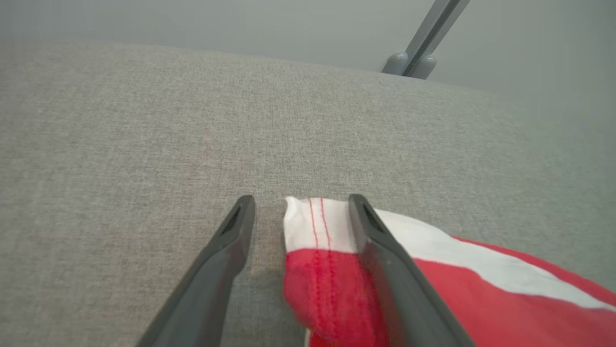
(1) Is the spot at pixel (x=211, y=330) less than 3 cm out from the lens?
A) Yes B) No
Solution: B)
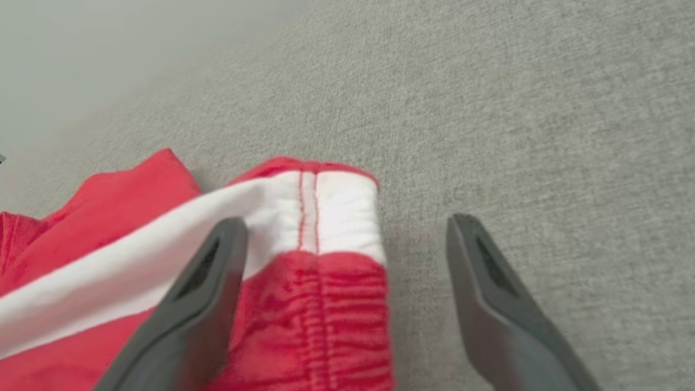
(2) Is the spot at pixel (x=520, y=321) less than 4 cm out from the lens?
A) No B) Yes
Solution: A)
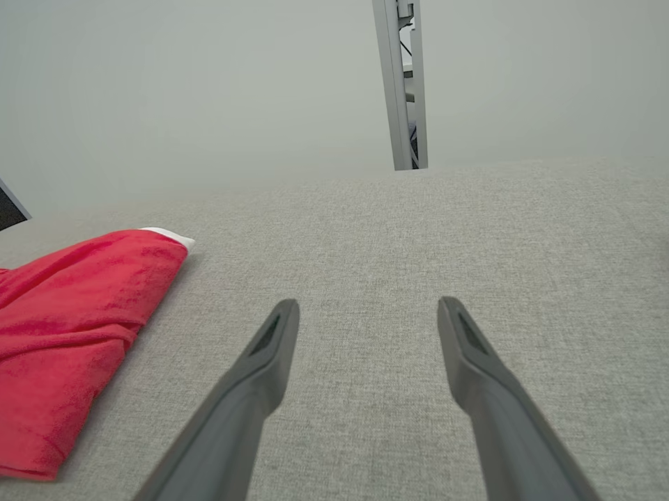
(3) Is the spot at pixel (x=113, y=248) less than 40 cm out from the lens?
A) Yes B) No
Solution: A)
